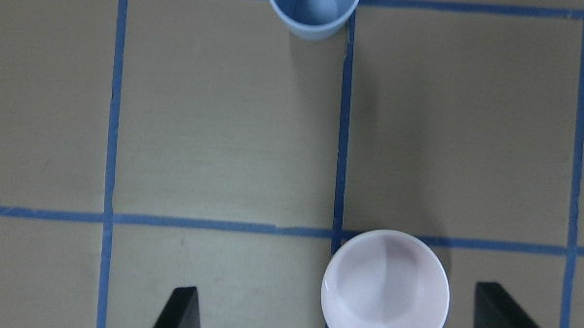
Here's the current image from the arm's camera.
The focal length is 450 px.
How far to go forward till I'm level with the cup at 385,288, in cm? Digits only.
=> 28.8
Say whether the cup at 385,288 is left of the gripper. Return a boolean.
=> False
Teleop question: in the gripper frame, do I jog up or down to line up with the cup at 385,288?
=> down
